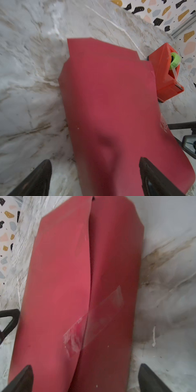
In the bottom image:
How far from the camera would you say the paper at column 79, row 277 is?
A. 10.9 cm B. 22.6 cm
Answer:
A
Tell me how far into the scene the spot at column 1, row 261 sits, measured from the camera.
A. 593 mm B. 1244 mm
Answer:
A
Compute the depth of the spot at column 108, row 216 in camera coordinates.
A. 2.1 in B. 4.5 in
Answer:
B
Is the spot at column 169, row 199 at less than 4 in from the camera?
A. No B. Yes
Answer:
A
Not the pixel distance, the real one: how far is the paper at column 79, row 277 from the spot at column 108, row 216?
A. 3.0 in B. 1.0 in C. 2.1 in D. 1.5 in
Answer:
C
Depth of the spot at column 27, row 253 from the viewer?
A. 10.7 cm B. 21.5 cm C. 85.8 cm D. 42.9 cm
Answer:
D
